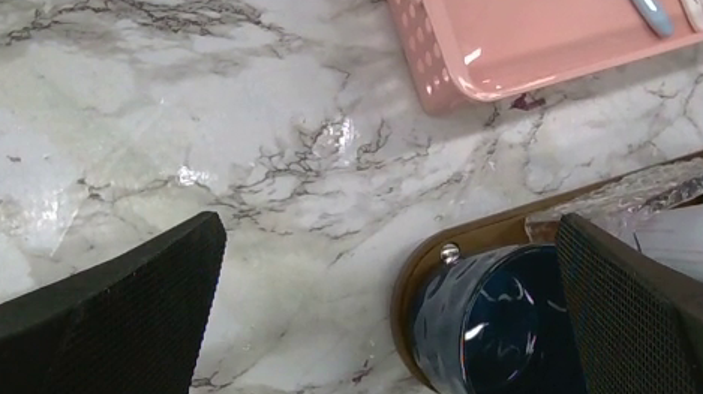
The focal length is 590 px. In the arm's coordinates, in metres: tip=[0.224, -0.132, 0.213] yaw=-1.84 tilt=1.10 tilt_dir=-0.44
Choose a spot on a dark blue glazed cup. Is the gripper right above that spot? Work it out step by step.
Dark blue glazed cup: pixel (495, 348)
Where the gripper would land: (289, 251)
Offset right in the image: about 0.112 m
Offset up in the image: about -0.053 m
Image right, in the arm's axes = (cos(yaw), sin(yaw)) = (cos(-1.84), sin(-1.84)) = (-0.266, -0.964)
Image up, in the arm's axes = (-sin(yaw), cos(yaw)) = (0.964, -0.266)
Move = offset right * image right + offset up * image up = 0.112 * (-0.266, -0.964) + (-0.053) * (0.964, -0.266) = (-0.081, -0.094) m
Goal = tip + move = (0.224, -0.132) + (-0.081, -0.094) = (0.143, -0.226) m
Distance to move = sqrt((-0.081)^2 + (-0.094)^2) = 0.124 m
Lined up (within 0.02 m)? 0.124 >= 0.02, so no
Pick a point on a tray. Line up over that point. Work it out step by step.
Tray: pixel (505, 2)
Where the gripper would land: (289, 251)
Offset right in the image: about 0.139 m
Offset up in the image: about 0.171 m
Image right, in the arm's axes = (cos(yaw), sin(yaw)) = (cos(-1.84), sin(-1.84)) = (-0.266, -0.964)
Image up, in the arm's axes = (-sin(yaw), cos(yaw)) = (0.964, -0.266)
Move = offset right * image right + offset up * image up = 0.139 * (-0.266, -0.964) + 0.171 * (0.964, -0.266) = (0.128, -0.179) m
Goal = tip + move = (0.224, -0.132) + (0.128, -0.179) = (0.352, -0.311) m
Distance to move = sqrt(0.128^2 + (-0.179)^2) = 0.220 m
Lined up before the move (within 0.02 m)? 0.220 >= 0.02, so no
